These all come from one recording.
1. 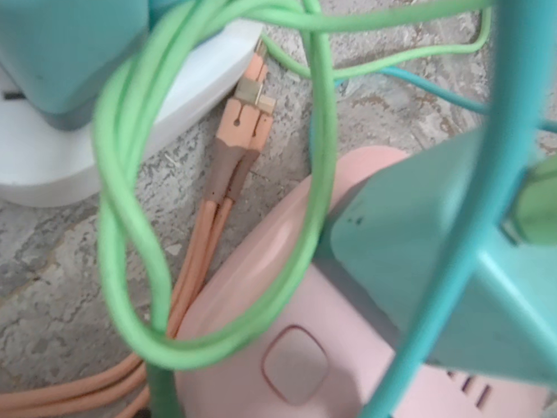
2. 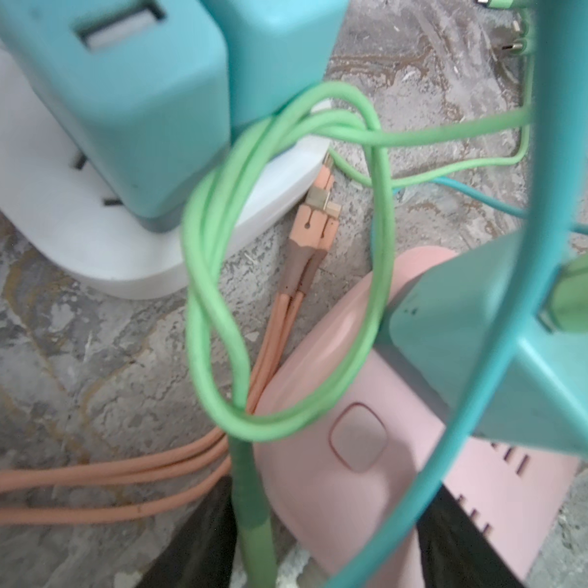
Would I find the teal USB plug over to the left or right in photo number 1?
Right.
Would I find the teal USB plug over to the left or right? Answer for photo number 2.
Right.
